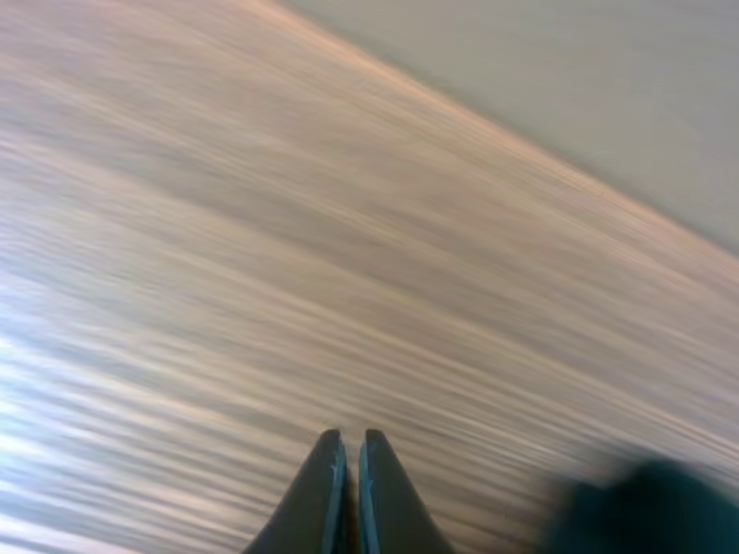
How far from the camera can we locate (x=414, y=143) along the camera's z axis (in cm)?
18.5

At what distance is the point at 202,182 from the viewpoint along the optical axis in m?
0.138

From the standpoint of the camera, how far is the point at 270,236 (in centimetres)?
13.7

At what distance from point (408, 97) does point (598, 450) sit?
0.141 meters

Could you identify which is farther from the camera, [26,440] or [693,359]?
[693,359]

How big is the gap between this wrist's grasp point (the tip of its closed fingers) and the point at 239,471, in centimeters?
2.5

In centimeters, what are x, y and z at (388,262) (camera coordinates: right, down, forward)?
(0.6, -0.4, 14.9)

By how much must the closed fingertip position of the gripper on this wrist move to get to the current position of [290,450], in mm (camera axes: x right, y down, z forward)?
(-14, 4, 13)

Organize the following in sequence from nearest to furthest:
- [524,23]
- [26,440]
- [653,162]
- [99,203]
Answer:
1. [26,440]
2. [99,203]
3. [524,23]
4. [653,162]

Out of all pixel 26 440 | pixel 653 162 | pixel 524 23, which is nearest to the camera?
pixel 26 440

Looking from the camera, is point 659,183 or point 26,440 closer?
point 26,440

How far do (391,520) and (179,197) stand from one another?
102 millimetres

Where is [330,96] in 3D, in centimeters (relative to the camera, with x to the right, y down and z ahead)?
(-1.4, -6.6, 18.1)

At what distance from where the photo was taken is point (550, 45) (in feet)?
0.564

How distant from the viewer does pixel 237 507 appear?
0.098 metres

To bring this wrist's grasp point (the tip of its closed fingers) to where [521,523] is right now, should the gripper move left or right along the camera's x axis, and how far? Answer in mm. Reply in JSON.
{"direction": "right", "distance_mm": 40}

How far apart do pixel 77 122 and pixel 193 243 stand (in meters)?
0.048

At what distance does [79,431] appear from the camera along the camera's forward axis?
0.094 m

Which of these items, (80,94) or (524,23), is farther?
(524,23)

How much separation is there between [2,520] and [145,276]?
0.179 feet

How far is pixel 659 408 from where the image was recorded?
6.34 inches

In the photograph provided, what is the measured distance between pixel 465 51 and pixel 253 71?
0.251ft

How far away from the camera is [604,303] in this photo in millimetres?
178

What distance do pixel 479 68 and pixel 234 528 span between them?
6.61 inches

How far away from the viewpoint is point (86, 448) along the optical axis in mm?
93

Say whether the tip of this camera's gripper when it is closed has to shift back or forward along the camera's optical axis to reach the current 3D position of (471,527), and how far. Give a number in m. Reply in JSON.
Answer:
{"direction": "forward", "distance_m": 0.020}

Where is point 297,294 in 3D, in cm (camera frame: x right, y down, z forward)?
(-1.9, 0.5, 13.0)
